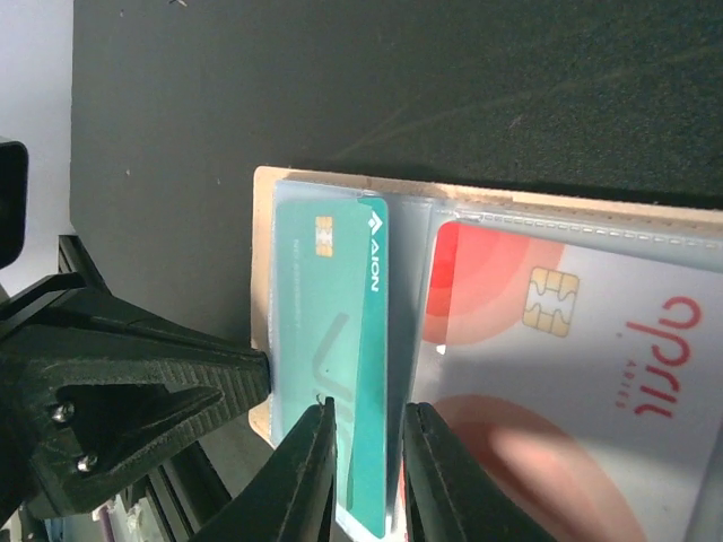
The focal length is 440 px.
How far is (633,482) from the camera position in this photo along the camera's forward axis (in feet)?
0.23

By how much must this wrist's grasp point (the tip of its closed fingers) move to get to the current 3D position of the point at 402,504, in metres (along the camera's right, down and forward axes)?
(0.008, 0.023, 0.011)

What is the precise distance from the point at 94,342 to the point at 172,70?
6.68 inches

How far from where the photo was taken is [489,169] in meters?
0.10

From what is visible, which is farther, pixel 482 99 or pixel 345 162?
pixel 345 162

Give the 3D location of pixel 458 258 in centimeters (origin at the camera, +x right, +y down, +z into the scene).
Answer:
(2.1, -0.3, 9.3)

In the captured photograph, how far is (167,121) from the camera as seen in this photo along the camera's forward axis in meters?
0.25

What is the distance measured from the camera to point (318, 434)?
76 millimetres

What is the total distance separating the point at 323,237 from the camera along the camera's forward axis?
11.8 cm

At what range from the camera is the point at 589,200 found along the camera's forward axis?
0.256 feet

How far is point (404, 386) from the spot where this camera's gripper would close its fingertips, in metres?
0.01

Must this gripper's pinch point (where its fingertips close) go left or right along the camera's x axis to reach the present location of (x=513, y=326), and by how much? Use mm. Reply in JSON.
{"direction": "right", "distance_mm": 27}

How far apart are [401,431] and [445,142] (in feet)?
0.23

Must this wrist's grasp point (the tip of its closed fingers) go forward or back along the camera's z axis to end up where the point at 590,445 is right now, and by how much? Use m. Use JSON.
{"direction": "back", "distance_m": 0.021}

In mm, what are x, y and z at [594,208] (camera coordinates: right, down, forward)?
(42, -11, 77)

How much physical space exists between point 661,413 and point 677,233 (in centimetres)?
2.8

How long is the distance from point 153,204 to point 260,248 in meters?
0.14

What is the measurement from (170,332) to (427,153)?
0.343ft

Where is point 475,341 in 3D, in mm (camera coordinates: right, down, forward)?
(24, 14, 91)

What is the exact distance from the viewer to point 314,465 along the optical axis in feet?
0.21

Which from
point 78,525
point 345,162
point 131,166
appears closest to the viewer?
point 345,162

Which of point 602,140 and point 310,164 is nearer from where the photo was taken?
point 602,140

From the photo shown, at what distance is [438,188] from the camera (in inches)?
4.11

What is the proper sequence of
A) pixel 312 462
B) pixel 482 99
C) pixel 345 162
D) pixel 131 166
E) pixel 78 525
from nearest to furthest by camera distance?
1. pixel 312 462
2. pixel 482 99
3. pixel 345 162
4. pixel 131 166
5. pixel 78 525

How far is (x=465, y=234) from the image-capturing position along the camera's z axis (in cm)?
9.1

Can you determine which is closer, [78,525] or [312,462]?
[312,462]

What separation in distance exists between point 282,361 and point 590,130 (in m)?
0.11
